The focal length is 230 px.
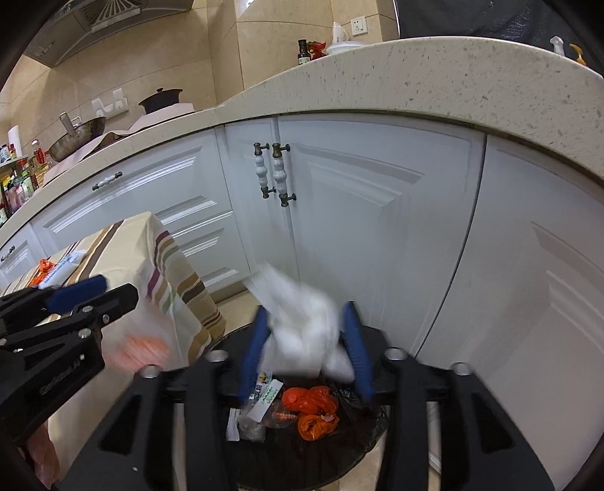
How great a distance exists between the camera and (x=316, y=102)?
0.690ft

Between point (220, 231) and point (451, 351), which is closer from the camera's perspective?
point (451, 351)

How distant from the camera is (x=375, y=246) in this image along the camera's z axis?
278 mm

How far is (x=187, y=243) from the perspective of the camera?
0.768 m

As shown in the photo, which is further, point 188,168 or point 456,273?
point 188,168

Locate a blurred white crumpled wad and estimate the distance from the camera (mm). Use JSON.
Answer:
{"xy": [302, 324], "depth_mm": 117}

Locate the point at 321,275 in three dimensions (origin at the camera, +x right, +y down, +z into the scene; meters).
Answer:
(0.032, 0.041, 0.447)

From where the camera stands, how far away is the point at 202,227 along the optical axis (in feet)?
2.541

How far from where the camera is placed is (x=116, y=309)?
0.096 meters

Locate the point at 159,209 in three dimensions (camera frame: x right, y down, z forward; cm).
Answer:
(-48.1, -15.0, 64.8)

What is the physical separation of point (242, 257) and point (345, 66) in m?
0.852

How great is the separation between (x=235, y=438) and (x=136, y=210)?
701mm

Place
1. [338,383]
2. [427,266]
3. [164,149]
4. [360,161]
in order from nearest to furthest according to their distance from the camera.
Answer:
1. [427,266]
2. [360,161]
3. [338,383]
4. [164,149]

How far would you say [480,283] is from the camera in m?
0.162

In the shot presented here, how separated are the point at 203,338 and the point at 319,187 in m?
0.307

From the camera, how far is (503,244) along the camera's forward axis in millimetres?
132

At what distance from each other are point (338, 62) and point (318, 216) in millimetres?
243

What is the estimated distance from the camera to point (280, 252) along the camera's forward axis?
0.614 meters
